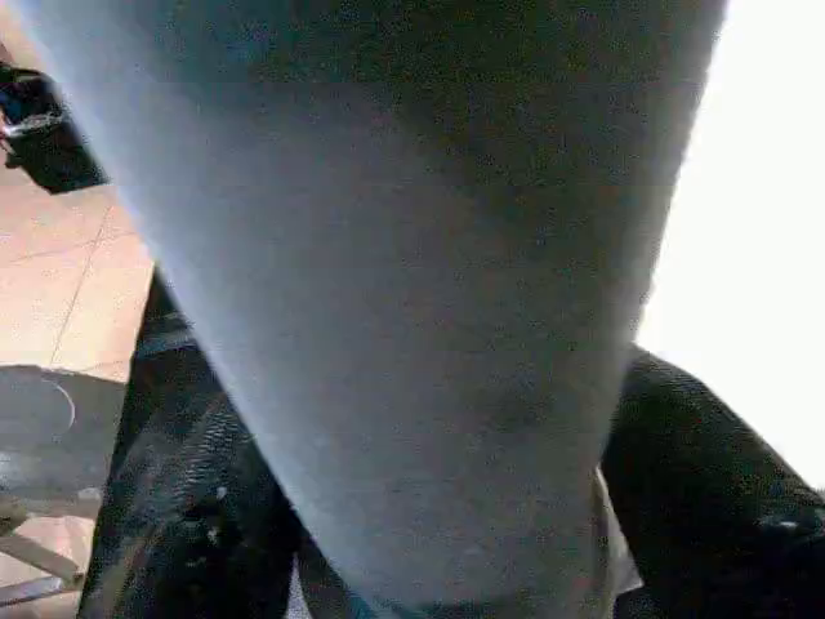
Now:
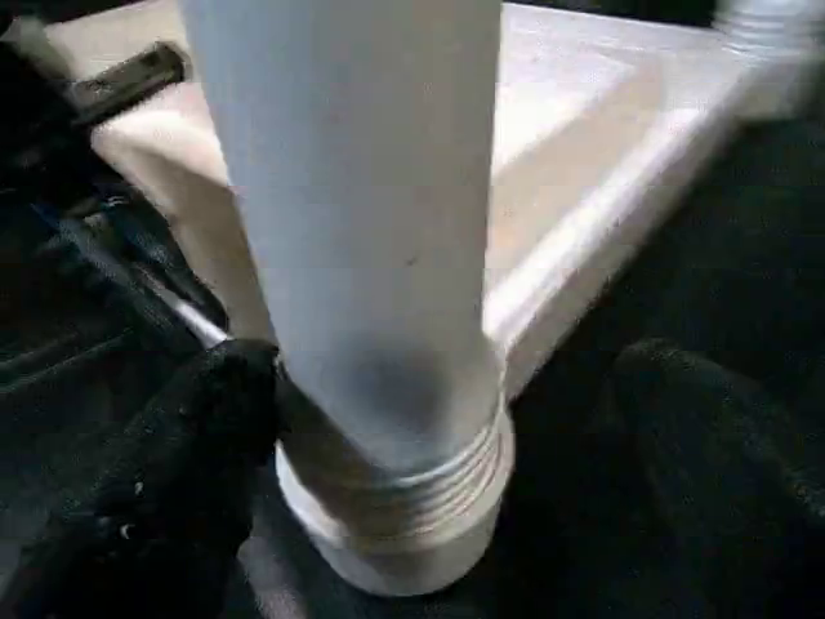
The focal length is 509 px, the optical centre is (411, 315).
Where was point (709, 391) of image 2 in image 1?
on the gripper
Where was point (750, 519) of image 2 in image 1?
on the gripper
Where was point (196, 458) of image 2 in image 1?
on the gripper
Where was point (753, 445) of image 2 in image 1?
on the gripper
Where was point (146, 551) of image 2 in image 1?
on the gripper
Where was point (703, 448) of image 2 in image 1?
on the gripper
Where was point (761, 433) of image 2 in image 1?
on the gripper
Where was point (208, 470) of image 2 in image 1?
on the gripper
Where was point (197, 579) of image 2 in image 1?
on the gripper
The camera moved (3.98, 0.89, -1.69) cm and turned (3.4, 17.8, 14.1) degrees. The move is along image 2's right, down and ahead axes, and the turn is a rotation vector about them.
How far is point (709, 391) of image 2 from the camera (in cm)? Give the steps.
Match in image 1: it moves with the camera, so can't triangulate
Depth by eye ≈ 7.6 cm
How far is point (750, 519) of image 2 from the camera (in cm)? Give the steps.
Match in image 1: it moves with the camera, so can't triangulate
Depth by eye ≈ 6.7 cm
